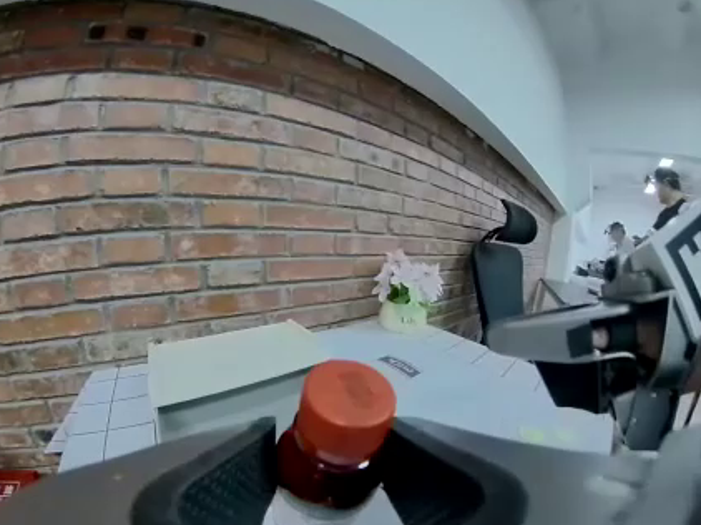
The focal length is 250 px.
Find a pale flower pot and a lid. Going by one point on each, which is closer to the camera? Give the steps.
Pale flower pot: pixel (396, 316), depth: about 62.3 cm
Lid: pixel (344, 417), depth: about 6.8 cm
Compare the depths: 6.8 < 62.3
Closer: lid
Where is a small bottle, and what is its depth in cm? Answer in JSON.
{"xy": [326, 456], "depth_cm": 7.2}
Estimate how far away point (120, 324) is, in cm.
39.1
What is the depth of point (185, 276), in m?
0.439
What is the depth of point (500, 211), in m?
1.098
